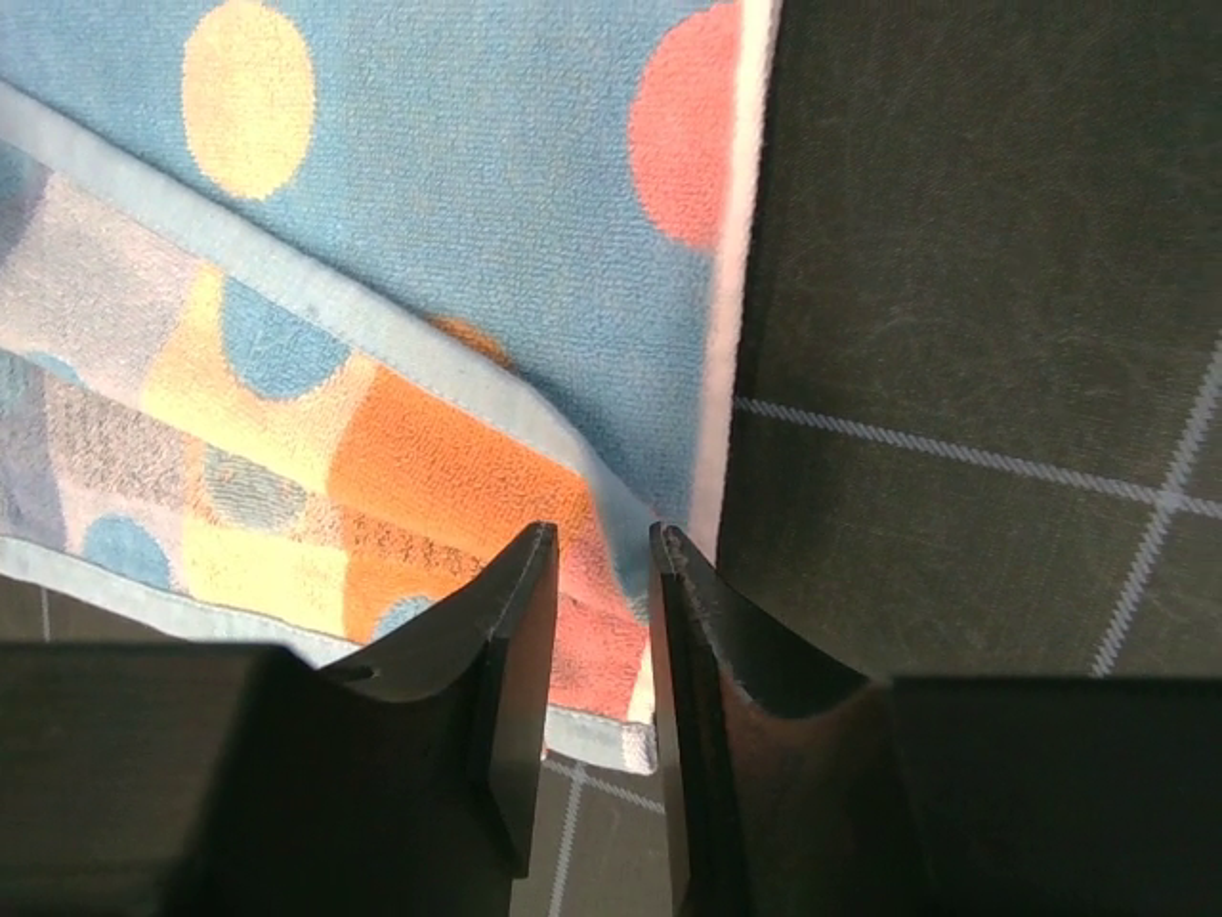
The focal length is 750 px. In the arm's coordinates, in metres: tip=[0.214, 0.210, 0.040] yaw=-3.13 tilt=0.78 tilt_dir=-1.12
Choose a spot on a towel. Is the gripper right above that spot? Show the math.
Towel: at (371, 281)
Spot straight below the gripper: (626, 529)
Offset right in the picture ≈ -0.066 m
Offset up in the picture ≈ 0.054 m
Picture right, in the arm's axes = (cos(yaw), sin(yaw)) = (cos(-3.13), sin(-3.13)) = (-1.000, -0.012)
Picture up, in the arm's axes = (-sin(yaw), cos(yaw)) = (0.012, -1.000)
Move = offset right × picture right + offset up × picture up = -0.066 × (-1.000, -0.012) + 0.054 × (0.012, -1.000) = (0.067, -0.053) m
Target = tip + move = (0.214, 0.210) + (0.067, -0.053) = (0.281, 0.157) m
Distance to move = √(0.067² + (-0.053)²) = 0.085 m
Lined up (within 0.02 m)? 0.085 ≥ 0.02, so no
